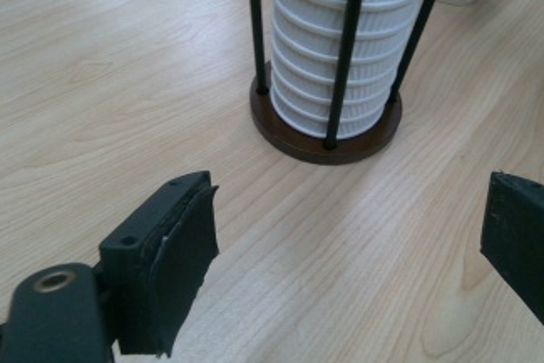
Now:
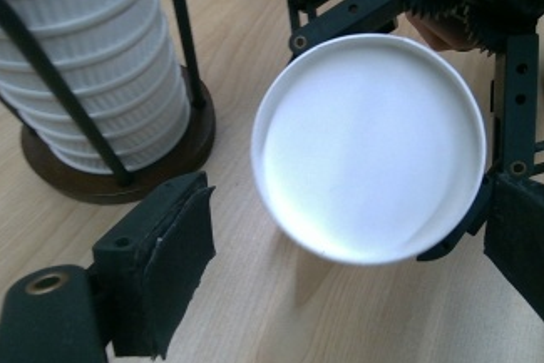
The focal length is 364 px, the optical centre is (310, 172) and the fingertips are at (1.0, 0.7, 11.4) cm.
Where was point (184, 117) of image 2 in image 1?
[383, 106]
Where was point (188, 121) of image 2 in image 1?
[382, 110]
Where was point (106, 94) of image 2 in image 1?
[361, 67]
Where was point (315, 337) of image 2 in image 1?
[478, 321]
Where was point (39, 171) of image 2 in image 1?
[257, 122]
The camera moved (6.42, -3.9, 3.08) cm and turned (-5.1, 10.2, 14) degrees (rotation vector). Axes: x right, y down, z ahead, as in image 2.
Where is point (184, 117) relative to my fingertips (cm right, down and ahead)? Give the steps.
In image 1: (383, 106)
Lens distortion: small
Without the rotation = (383, 106) rotated by (5.1, -10.2, -14) degrees = (297, 65)
Parallax in x = 297 - 184 = 113 px
Pixels from centre = 297 - 310 = -13 px
Depth = (focal length * move right - pixels from centre * move ahead) / parallax = (364 * 6.42 - (-13) * 3.08) / 113 = (2336.88 - (-40.04)) / 113 = 2376.92 / 113 = 21.0 cm
Right of the camera = (x - centre x) * depth / focal length = (184 - 310) * 21.0 / 364 = -7.3 cm
Down from the camera = (y - centre y) * depth / focal length = (117 - 172) * 21.0 / 364 = -3.2 cm
Offset = (right, down, depth) - fingertips = (-7.3, -3.2, 21.0) - (1.0, 0.7, 11.4) = (-8.3, -3.9, 9.6) cm
Between the fingers? no
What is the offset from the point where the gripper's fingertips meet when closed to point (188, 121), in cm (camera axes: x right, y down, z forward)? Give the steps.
In image 1: (382, 110)
Lens distortion: small
Without the rotation = (382, 110) rotated by (5.1, -10.2, -14) degrees = (297, 70)
Parallax in x = 297 - 188 = 109 px
Pixels from centre = 297 - 310 = -13 px
Depth = (focal length * move right - pixels from centre * move ahead) / parallax = (364 * 6.42 - (-13) * 3.08) / 109 = (2336.88 - (-40.04)) / 109 = 2376.92 / 109 = 21.8 cm
Right of the camera = (x - centre x) * depth / focal length = (188 - 310) * 21.8 / 364 = -7.3 cm
Down from the camera = (y - centre y) * depth / focal length = (121 - 172) * 21.8 / 364 = -3.1 cm
Offset = (right, down, depth) - fingertips = (-7.3, -3.1, 21.8) - (1.0, 0.7, 11.4) = (-8.3, -3.8, 10.4) cm
Between the fingers? no
